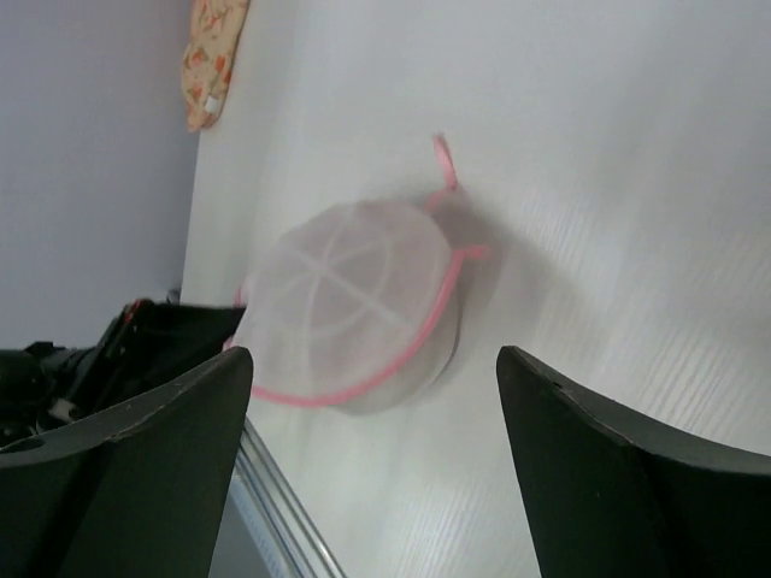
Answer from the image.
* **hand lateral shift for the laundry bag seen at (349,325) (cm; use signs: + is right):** -1.7
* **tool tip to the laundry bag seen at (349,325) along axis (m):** 0.081
